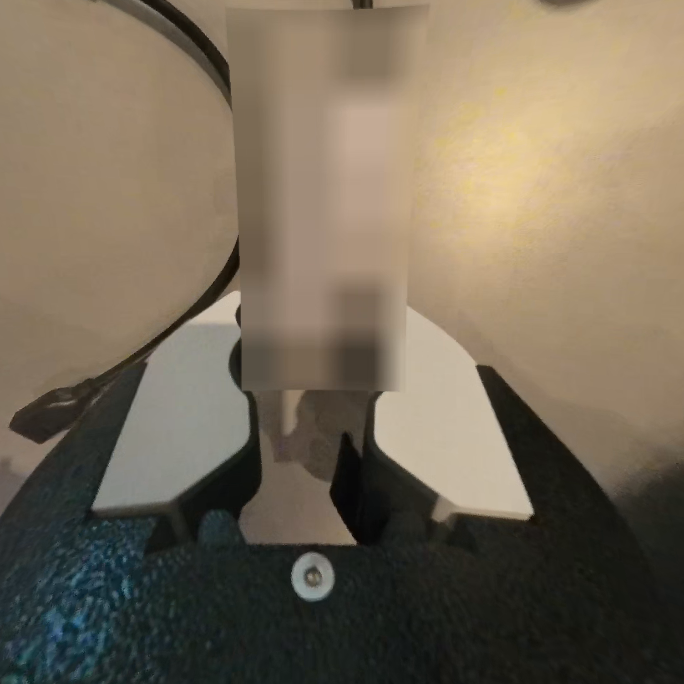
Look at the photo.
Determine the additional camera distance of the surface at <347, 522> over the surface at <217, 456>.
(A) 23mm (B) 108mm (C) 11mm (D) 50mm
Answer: B
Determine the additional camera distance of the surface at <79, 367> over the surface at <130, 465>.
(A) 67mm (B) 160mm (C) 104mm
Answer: C
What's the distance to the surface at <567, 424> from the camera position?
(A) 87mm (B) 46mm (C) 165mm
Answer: C
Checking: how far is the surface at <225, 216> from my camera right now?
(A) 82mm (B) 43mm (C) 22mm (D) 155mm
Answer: D
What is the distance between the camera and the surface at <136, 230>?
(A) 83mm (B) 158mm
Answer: B
